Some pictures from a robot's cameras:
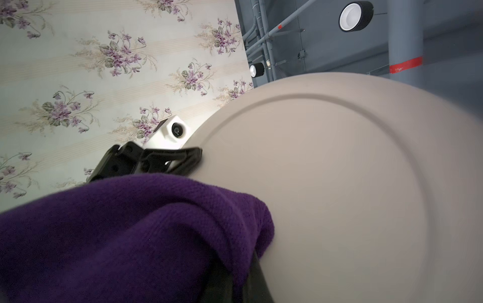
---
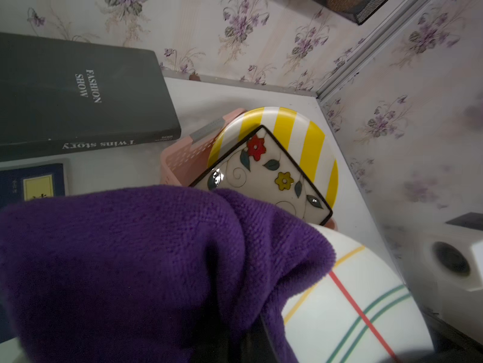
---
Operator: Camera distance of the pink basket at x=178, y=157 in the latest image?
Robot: 33.4 cm
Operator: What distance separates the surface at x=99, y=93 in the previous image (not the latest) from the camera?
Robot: 50.8 cm
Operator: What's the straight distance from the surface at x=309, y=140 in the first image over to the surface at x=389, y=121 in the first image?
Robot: 4.4 cm
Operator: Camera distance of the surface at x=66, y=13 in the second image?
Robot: 32.5 cm
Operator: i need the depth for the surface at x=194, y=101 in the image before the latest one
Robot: 64.1 cm
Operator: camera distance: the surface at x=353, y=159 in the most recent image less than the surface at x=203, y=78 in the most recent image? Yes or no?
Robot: no
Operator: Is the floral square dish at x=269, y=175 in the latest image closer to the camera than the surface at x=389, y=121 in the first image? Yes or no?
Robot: no
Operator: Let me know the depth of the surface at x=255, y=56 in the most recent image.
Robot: 54.3 cm
